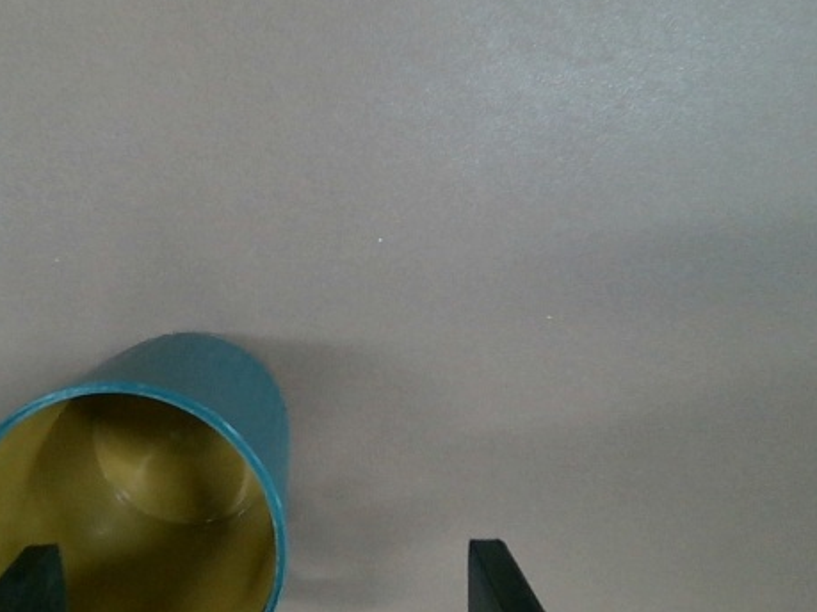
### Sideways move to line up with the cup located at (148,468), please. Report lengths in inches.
1.9in left.

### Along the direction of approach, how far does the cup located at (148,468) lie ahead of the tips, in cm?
9.0cm.

